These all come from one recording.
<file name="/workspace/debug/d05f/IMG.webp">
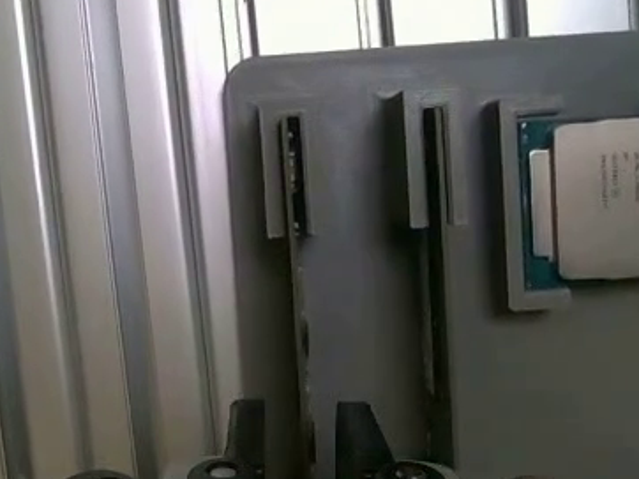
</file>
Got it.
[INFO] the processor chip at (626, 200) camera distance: 19.3 cm
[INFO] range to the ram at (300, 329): 19.2 cm
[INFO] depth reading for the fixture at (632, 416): 21.4 cm
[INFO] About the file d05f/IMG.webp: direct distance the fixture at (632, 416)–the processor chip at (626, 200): 6.6 cm
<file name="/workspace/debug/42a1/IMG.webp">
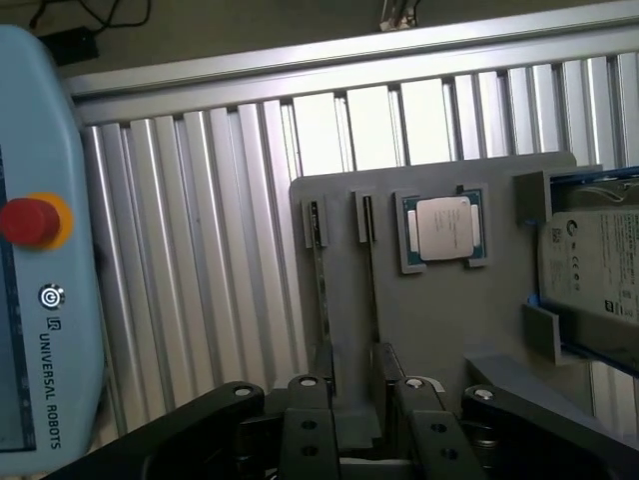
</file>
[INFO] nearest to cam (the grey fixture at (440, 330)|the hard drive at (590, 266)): the hard drive
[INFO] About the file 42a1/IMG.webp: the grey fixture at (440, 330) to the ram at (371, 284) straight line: 6.1 cm
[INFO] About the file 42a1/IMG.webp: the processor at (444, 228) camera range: 26.9 cm
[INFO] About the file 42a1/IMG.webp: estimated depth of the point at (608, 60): 29.2 cm
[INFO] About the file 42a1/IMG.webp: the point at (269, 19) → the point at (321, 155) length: 101.8 cm
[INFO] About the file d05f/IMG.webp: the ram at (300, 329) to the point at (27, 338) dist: 8.4 cm
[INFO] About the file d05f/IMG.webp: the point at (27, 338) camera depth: 20.3 cm
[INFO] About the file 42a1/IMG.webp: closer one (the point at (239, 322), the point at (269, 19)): the point at (239, 322)
